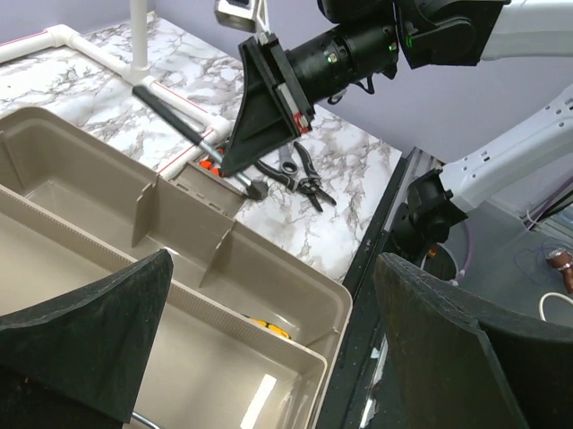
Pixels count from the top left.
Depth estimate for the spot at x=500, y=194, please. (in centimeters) About 77.7 cm
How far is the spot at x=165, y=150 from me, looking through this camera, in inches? About 23.5 in
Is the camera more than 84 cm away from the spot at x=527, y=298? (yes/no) No
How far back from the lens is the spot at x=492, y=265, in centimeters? About 65.5 cm
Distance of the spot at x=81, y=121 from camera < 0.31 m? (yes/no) No
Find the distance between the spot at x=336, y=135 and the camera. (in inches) About 30.4 in
